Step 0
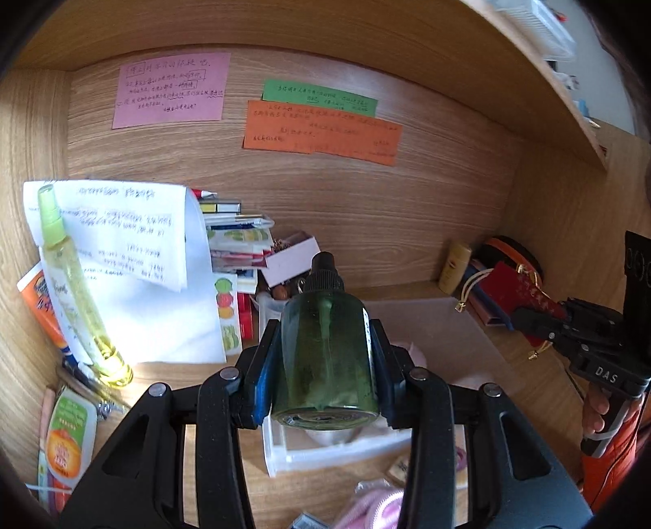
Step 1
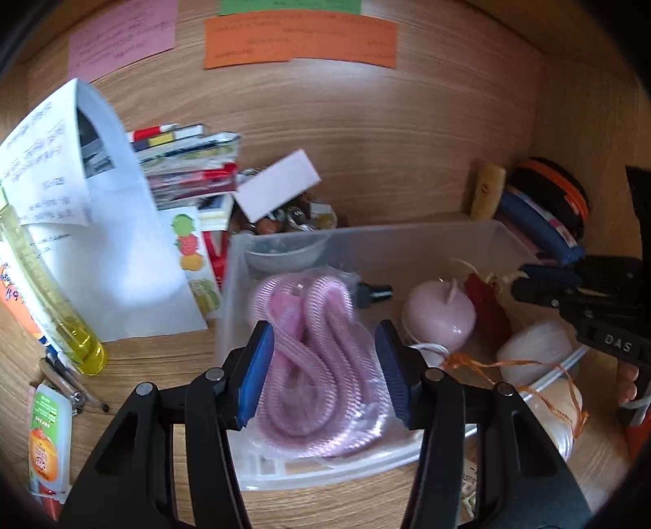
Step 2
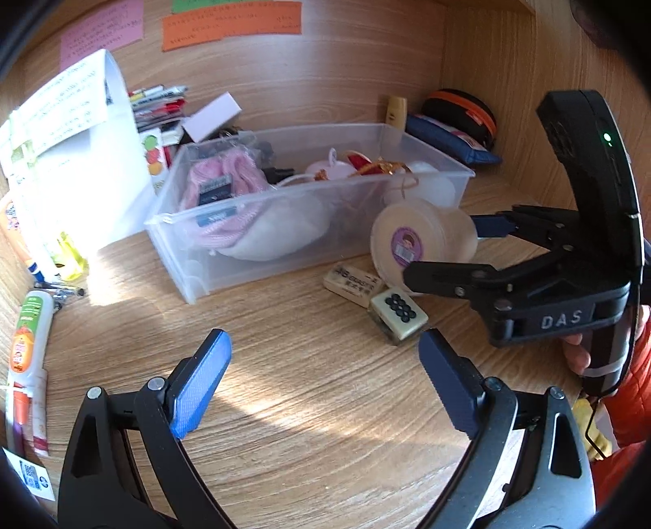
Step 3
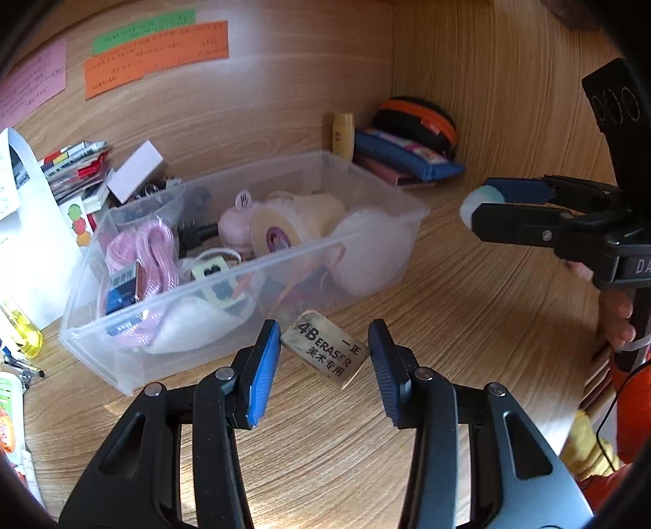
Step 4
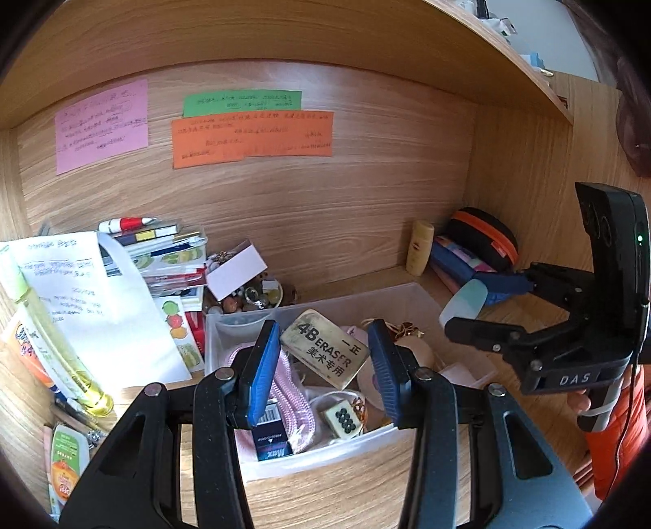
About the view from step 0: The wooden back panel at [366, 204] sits 36 cm from the camera.
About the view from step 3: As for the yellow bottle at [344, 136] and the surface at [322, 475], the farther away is the yellow bottle at [344, 136].
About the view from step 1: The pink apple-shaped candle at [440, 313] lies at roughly 17 cm from the camera.
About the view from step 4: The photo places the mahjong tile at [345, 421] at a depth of 18 cm.
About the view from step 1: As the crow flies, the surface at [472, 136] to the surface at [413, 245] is 24 cm.
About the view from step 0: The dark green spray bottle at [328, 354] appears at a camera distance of 8 cm.
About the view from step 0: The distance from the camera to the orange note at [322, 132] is 28 cm.
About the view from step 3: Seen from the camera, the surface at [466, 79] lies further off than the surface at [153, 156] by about 6 cm.
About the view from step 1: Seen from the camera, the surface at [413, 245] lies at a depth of 21 cm.
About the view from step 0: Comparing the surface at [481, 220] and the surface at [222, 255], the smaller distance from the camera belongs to the surface at [222, 255].
